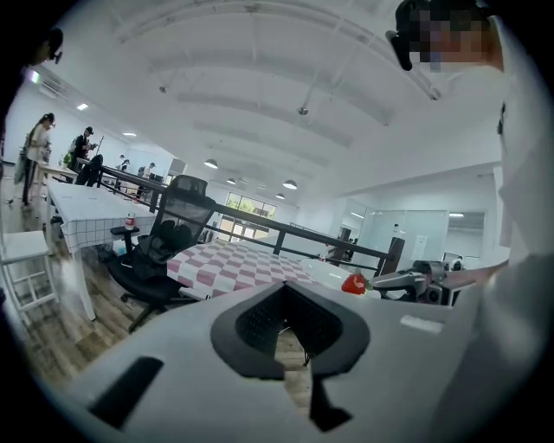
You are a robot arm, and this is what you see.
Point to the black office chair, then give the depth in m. (164, 247), 0.73 m
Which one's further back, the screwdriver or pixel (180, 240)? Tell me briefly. No screwdriver in view, so I can't say.
